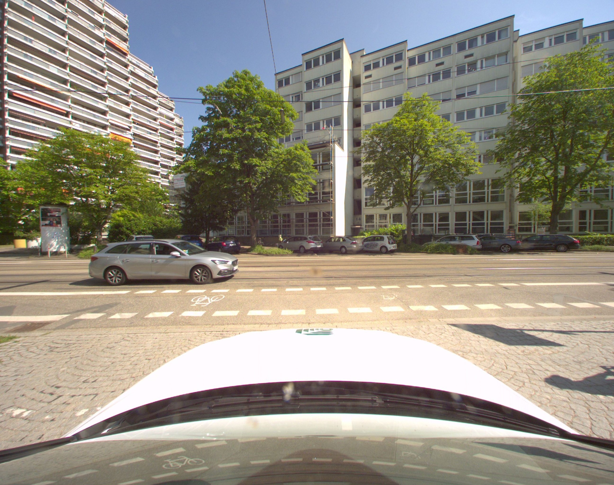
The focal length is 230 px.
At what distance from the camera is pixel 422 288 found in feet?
21.4

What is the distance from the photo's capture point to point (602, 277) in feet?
24.9

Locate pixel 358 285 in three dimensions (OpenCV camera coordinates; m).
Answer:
(1.43, 1.32, 6.90)

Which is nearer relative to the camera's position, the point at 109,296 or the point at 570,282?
the point at 109,296

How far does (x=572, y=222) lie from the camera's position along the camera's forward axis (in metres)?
27.3

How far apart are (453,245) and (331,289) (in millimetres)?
15146

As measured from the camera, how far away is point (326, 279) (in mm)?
7837

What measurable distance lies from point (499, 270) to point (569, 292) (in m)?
3.64

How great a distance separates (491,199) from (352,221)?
54.5 feet

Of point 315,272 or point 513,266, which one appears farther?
point 513,266

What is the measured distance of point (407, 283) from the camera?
7126 millimetres

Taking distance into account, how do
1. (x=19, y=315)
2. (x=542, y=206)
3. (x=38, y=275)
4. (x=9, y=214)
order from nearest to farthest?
(x=19, y=315), (x=38, y=275), (x=542, y=206), (x=9, y=214)

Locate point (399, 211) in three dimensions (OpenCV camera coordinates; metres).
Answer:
(11.52, -3.84, 29.85)

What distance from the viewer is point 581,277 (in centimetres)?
771

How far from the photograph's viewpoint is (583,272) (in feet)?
28.4

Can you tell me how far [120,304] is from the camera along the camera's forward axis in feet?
18.1

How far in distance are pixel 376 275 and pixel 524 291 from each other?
4.01m

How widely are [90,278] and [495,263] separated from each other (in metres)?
16.3

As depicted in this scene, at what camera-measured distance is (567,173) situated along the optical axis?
1856 cm

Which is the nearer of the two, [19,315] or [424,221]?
[19,315]

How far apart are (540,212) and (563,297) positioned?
93.7 feet

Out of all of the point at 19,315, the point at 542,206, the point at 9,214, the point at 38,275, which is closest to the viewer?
the point at 19,315

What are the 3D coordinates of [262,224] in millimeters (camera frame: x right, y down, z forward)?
(-6499, -2138, 30678)
